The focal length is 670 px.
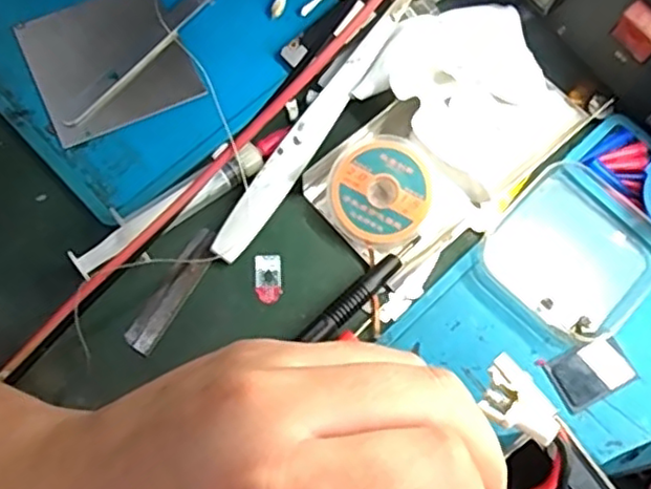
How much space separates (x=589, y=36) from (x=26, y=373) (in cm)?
27.0

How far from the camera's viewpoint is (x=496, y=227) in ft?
0.949

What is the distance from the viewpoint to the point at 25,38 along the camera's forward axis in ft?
0.980

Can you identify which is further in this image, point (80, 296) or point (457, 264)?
point (457, 264)

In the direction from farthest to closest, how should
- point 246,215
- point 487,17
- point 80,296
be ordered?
point 487,17 > point 246,215 > point 80,296

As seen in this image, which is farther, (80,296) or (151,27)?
(151,27)

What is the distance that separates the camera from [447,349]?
0.893ft

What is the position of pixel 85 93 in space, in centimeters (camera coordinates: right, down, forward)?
(-10.5, -6.6, 29.0)

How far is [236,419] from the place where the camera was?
0.496 feet

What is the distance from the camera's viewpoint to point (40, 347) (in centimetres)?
24.9

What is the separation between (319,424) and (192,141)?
6.65 inches

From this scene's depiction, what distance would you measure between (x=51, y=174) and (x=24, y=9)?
0.084 metres

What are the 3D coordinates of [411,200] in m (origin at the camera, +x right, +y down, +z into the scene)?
(0.035, -0.018, 0.279)

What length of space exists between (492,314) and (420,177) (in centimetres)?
6.3

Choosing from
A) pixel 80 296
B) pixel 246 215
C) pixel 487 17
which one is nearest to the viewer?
pixel 80 296

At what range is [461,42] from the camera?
29.8 cm

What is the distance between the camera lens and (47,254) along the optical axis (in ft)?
0.883

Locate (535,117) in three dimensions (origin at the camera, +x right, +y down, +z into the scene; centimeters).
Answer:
(9.4, -5.7, 30.8)

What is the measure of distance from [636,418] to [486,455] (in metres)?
0.126

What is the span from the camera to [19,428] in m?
0.193

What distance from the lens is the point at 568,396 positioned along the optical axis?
0.269m

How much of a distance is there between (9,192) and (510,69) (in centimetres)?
22.4

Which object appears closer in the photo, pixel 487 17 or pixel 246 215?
pixel 246 215
